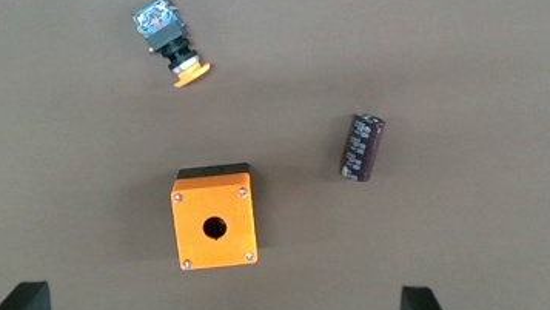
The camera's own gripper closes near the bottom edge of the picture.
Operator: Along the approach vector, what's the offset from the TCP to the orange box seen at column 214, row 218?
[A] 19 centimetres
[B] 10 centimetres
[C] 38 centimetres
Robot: [C] 38 centimetres
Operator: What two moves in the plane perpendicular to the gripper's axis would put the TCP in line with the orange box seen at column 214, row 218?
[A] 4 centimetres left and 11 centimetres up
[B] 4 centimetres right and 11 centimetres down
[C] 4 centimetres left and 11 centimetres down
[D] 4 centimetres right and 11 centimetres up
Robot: [C] 4 centimetres left and 11 centimetres down
